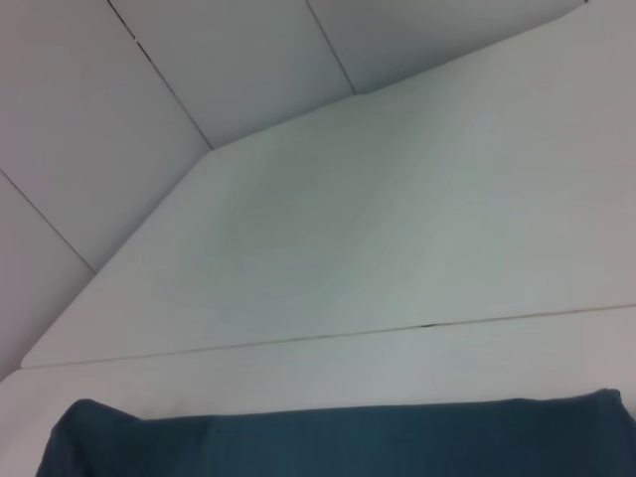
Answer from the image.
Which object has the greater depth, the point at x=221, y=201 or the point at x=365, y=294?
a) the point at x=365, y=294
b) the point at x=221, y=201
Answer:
b)
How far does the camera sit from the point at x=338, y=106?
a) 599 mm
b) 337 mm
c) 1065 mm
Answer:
c)
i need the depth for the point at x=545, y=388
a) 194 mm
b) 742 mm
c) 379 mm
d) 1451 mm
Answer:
c)
